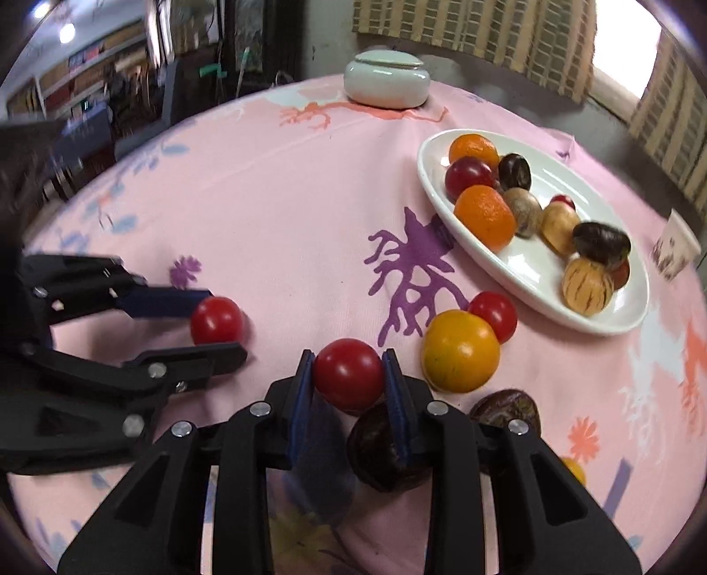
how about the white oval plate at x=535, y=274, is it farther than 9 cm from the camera Yes
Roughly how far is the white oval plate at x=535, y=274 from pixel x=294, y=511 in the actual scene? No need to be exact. 21 cm
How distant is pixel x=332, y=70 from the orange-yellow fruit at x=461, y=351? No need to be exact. 144 cm
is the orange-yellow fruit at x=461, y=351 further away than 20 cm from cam No
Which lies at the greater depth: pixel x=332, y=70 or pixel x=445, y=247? Pixel x=332, y=70
